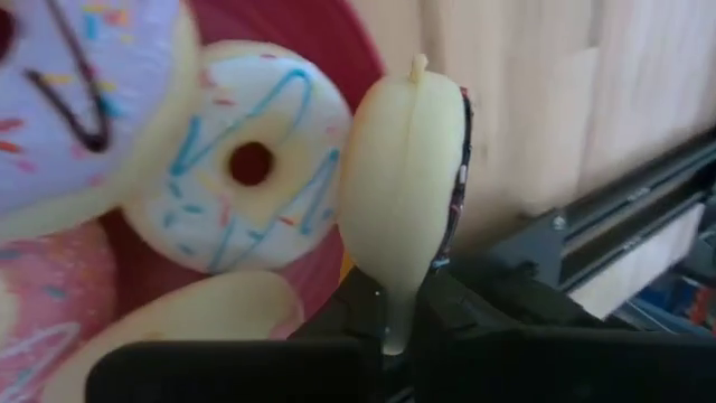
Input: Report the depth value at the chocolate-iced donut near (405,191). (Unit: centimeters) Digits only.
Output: 7.9
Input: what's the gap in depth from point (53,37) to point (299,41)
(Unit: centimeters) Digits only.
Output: 6.9
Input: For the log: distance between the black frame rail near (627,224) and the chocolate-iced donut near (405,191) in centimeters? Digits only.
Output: 33.9
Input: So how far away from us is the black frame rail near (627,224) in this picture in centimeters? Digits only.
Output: 32.5
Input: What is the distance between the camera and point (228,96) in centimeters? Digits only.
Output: 9.8
